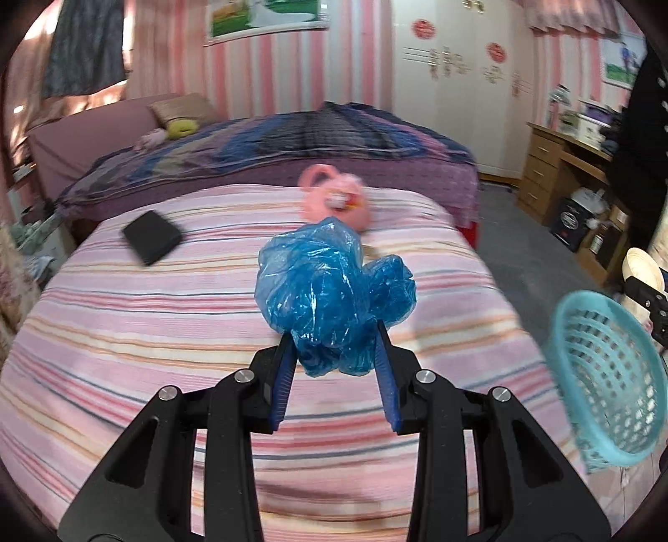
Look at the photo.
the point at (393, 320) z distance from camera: 5.1 in
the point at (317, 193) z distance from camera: 12.1 in
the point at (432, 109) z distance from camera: 72.8 in
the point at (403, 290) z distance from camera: 5.0 in
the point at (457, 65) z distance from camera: 61.9 in
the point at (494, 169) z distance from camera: 84.6 in
